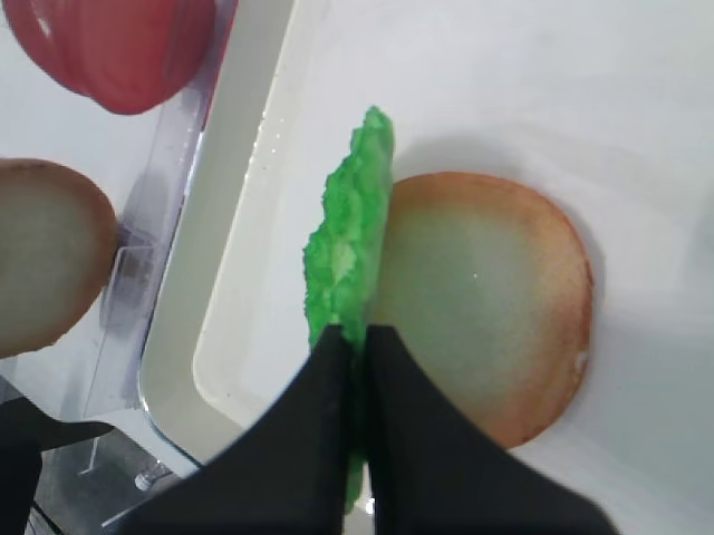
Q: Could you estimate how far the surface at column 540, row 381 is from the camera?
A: 6.9 in
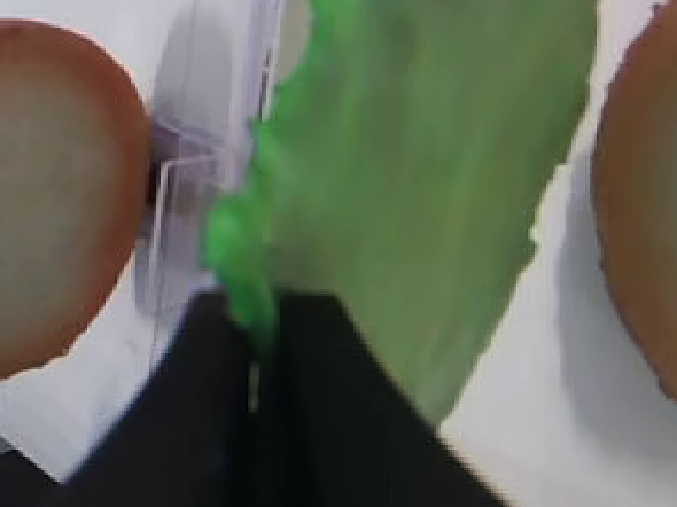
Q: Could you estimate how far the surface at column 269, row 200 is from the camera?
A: 4.7 in
